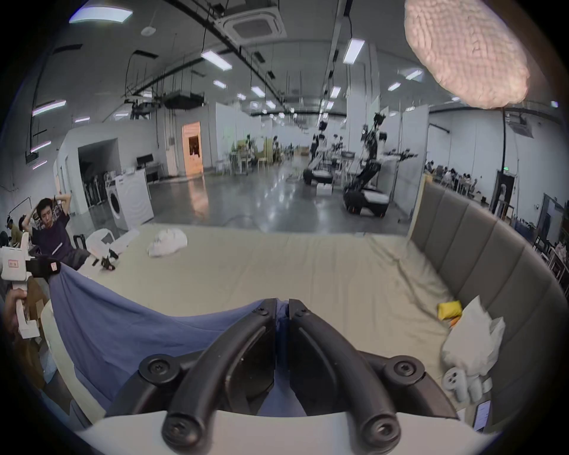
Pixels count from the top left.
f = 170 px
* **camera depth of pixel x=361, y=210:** 2.30m
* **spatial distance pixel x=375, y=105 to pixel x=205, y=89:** 6.40m
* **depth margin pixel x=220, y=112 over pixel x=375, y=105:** 2.87m
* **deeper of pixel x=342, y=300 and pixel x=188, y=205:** pixel x=188, y=205
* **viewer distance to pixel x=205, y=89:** 4.81m
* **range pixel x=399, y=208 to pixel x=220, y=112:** 6.94m
